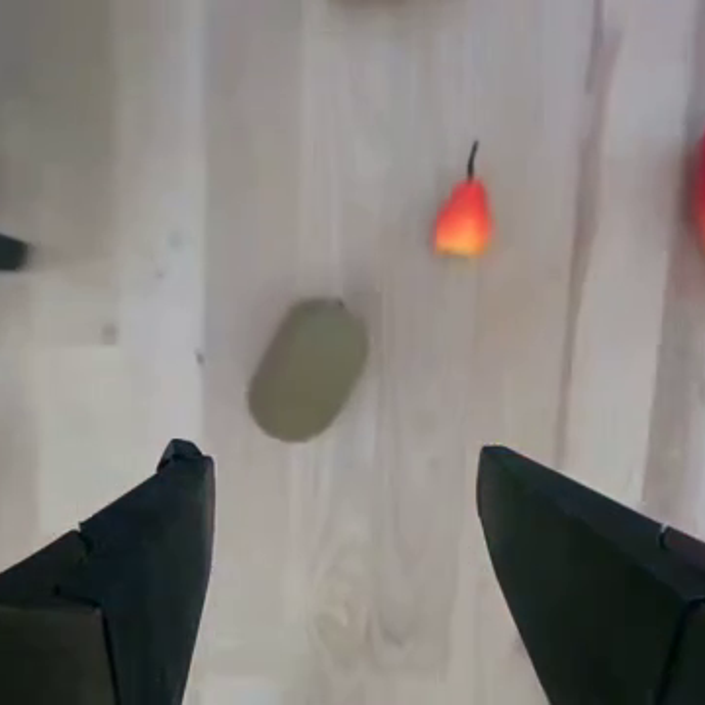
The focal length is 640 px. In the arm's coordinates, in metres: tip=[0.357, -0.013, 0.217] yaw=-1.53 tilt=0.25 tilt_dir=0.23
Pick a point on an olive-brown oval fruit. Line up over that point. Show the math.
Olive-brown oval fruit: at (310, 369)
Spot straight below the gripper: (328, 360)
Offset right in the image ≈ -0.009 m
Offset up in the image ≈ -0.004 m
Image right, in the arm's axes = (cos(yaw), sin(yaw)) = (cos(-1.53), sin(-1.53)) = (0.041, -0.999)
Image up, in the arm's axes = (-sin(yaw), cos(yaw)) = (0.999, 0.041)
Move = offset right * image right + offset up * image up = -0.009 * (0.041, -0.999) + (-0.004) * (0.999, 0.041) = (-0.004, 0.009) m
Goal = tip + move = (0.357, -0.013) + (-0.004, 0.009) = (0.353, -0.004) m
Distance to move = sqrt((-0.004)^2 + 0.009^2) = 0.010 m
Lined up to begin with (within 0.02 m)? 0.010 < 0.02, so yes
